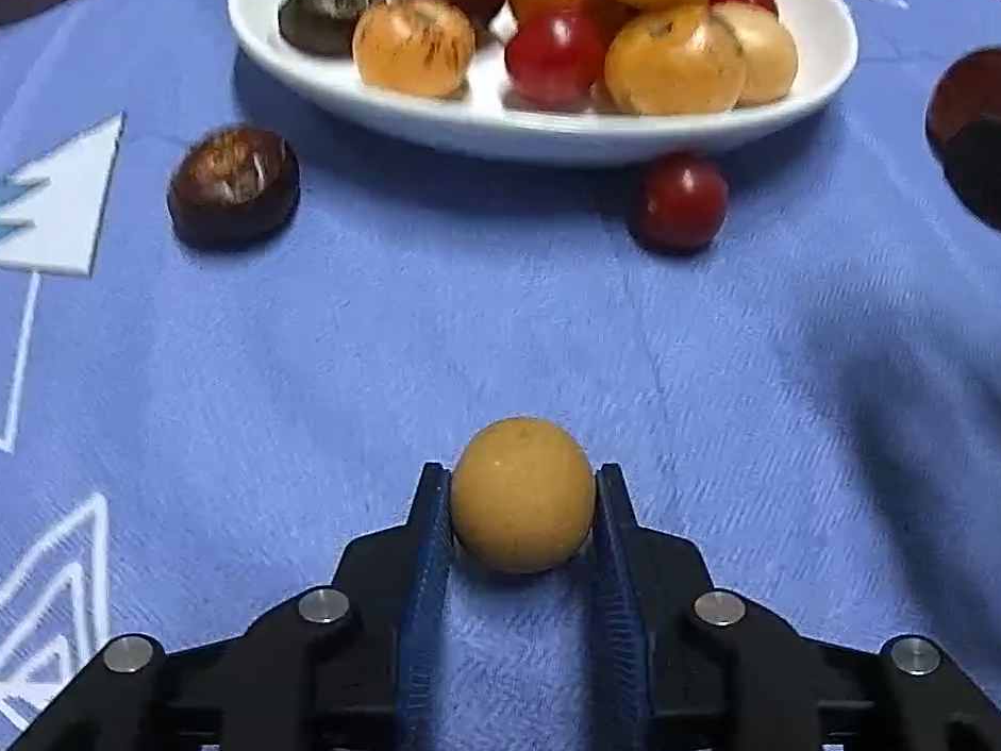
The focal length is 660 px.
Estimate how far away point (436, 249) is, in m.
0.184
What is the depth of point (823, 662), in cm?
6.9
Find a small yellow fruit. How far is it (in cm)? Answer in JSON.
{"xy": [522, 494], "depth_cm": 10.7}
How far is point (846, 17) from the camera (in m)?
0.228
